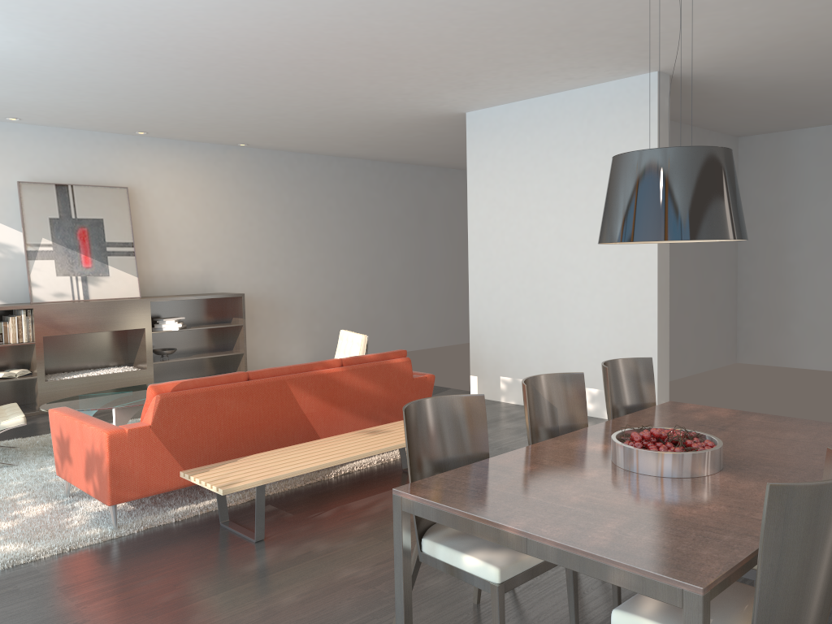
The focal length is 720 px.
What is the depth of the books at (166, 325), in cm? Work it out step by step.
Endpoints: (154, 326), (183, 325)
Real span ≈ 35.1 cm
Span in pixels = √((183 - 154)² + (326 - 325)²) = 29 px
Distance from the camera = focal length × real span / span in pixels = 720 × 35.1 / 29 = 871.4 cm
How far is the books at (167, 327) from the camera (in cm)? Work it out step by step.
Endpoints: (152, 327), (184, 326)
Real span ≈ 39.1 cm
Span in pixels = √((184 - 152)² + (327 - 326)²) = 32 px
Distance from the camera = focal length × real span / span in pixels = 720 × 39.1 / 32 = 879.8 cm
